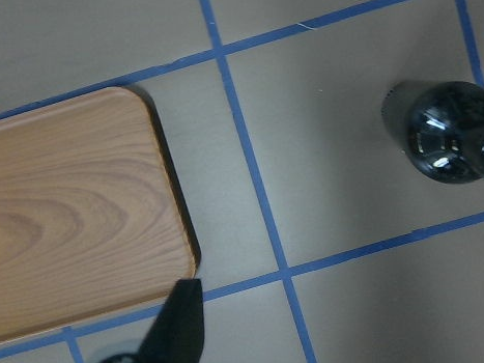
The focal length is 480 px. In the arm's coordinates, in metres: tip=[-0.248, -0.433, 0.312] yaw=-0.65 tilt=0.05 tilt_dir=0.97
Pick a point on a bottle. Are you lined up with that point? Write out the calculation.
Bottle: at (449, 126)
Going straight down, the gripper lands at: (324, 151)
Offset right in the image ≈ 0.076 m
Offset up in the image ≈ 0.040 m
Image right, in the arm's axes = (cos(yaw), sin(yaw)) = (cos(-0.65), sin(-0.65)) = (0.796, -0.605)
Image up, in the arm's axes = (-sin(yaw), cos(yaw)) = (0.605, 0.796)
Move = offset right × image right + offset up × image up = 0.076 × (0.796, -0.605) + 0.040 × (0.605, 0.796) = (0.085, -0.014) m
Target = tip + move = (-0.248, -0.433) + (0.085, -0.014) = (-0.163, -0.447) m
Distance to move = √(0.085² + (-0.014)²) = 0.086 m
Lined up (within 0.02 m)? 0.086 ≥ 0.02, so no
